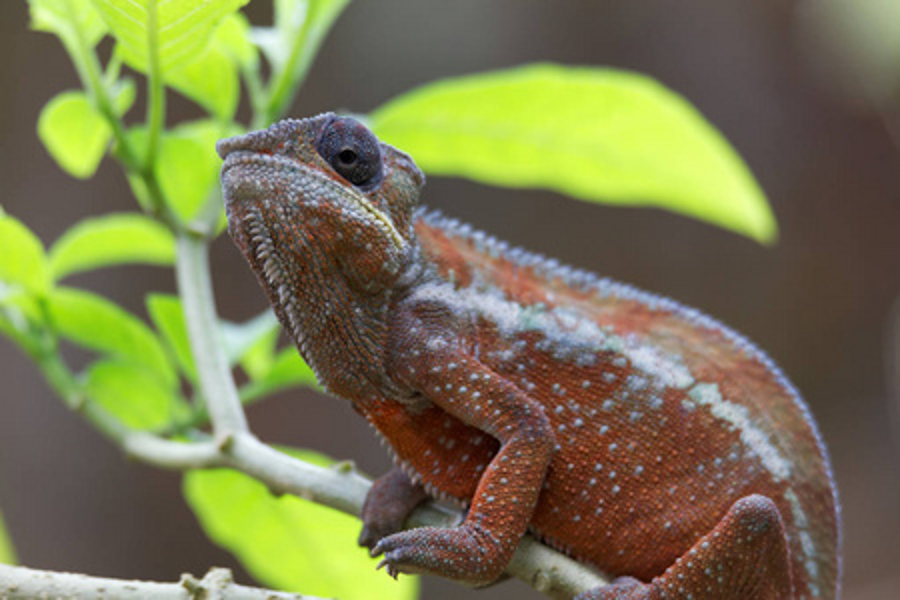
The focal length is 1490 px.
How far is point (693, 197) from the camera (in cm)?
25.6
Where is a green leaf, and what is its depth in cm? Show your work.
Location: (579, 141)
Endpoints: (379, 109), (755, 181)
Span in the image = sqrt((755 - 379)**2 + (181 - 109)**2) = 383 px
Actual span ~ 6.5 cm
Depth = focal length * actual span / span in the image = 1490 * 6.5 / 383 = 25.3 cm
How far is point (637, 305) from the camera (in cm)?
22.9
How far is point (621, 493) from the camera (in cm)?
20.9
